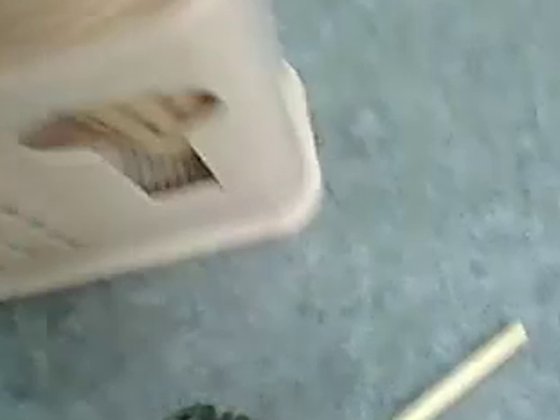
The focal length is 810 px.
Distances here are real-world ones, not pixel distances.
Query: Tell me how far it is between the spot at pixel (x=33, y=348) and the spot at pixel (x=343, y=356).
Result: Approximately 11.7 cm.
Query: What is the distance between the camera and the spot at pixel (x=494, y=309)?
Result: Approximately 28.0 cm.
Query: What's the distance to the spot at pixel (x=29, y=233) from the camera position?
Result: Approximately 25.4 cm.
